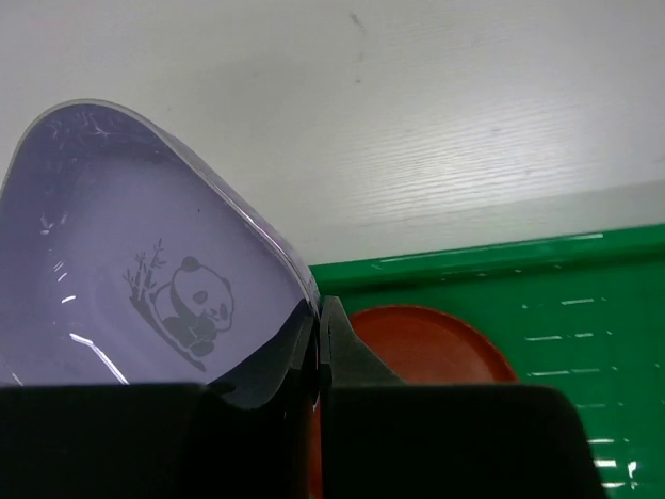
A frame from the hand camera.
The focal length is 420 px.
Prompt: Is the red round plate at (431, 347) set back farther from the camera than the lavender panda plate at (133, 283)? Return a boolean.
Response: true

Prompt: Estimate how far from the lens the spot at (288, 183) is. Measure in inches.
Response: 14.0

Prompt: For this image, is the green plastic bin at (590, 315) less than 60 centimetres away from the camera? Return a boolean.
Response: true

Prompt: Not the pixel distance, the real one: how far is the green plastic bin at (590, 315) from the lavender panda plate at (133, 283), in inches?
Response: 11.8

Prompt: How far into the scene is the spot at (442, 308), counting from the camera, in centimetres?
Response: 32.2

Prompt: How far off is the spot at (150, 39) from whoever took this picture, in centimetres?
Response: 39.1

